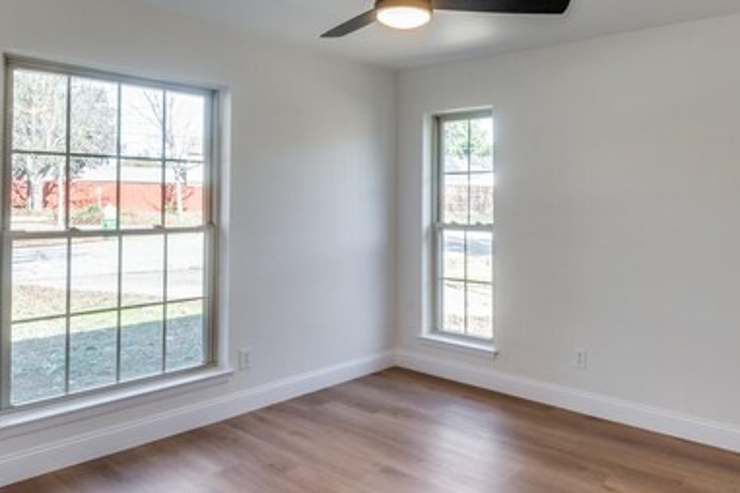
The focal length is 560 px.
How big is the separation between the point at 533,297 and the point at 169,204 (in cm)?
251

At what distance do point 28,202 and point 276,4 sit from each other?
1679mm

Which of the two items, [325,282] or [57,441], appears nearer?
[57,441]

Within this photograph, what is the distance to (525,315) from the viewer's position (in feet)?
13.1

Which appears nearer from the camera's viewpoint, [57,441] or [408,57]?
[57,441]

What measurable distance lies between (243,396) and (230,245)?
3.37 feet

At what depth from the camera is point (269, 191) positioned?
4029 millimetres

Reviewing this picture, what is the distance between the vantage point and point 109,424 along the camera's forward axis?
3.41 meters

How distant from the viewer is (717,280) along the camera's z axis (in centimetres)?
300

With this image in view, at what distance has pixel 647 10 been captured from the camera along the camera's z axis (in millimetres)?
2938

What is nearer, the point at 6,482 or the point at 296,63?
the point at 6,482

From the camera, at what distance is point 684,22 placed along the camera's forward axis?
10.0 ft

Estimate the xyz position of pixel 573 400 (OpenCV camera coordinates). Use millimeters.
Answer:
(1420, 1065, 3700)

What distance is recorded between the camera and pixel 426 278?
4.69 m

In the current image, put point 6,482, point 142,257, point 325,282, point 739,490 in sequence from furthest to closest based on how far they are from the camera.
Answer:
1. point 325,282
2. point 142,257
3. point 6,482
4. point 739,490

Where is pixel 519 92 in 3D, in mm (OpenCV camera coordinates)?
(1105, -1129, 3935)

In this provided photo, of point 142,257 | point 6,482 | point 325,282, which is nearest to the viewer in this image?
point 6,482

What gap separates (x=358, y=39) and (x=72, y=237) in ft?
6.92

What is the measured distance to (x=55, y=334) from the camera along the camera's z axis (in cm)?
331

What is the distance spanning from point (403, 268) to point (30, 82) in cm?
283

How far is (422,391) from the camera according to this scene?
423 centimetres

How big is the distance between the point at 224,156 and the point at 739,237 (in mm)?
3230

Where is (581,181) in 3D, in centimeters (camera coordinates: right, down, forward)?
(145, -44, 362)
